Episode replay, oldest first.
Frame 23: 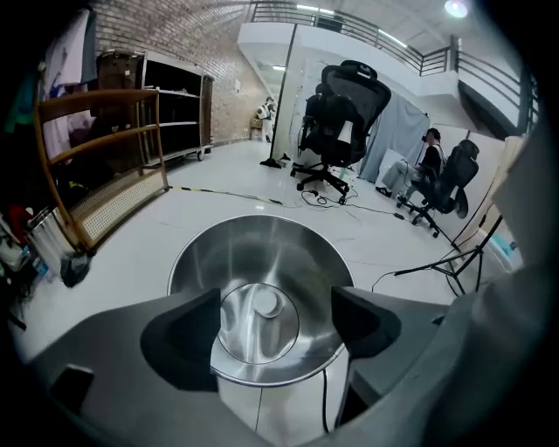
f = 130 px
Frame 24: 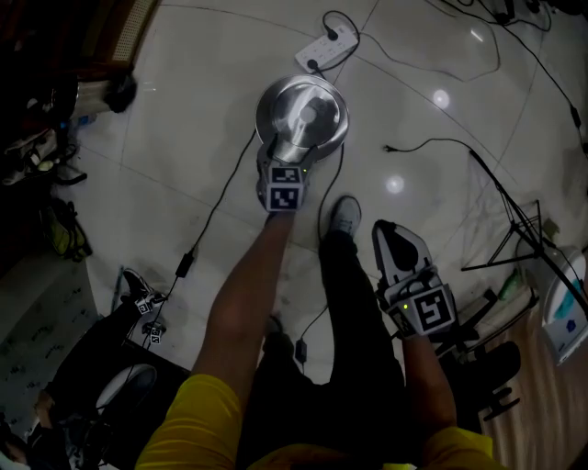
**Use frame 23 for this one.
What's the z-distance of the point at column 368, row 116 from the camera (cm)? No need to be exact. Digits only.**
69

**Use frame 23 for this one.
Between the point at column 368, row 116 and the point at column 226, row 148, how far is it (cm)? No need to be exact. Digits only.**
242

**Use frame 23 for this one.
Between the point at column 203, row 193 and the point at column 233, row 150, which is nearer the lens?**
point at column 203, row 193

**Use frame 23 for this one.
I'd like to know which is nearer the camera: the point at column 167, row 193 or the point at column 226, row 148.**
point at column 167, row 193

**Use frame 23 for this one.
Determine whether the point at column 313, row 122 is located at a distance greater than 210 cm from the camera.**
no

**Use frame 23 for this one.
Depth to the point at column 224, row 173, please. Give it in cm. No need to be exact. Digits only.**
115

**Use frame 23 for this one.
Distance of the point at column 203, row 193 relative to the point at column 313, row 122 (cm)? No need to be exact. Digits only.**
101

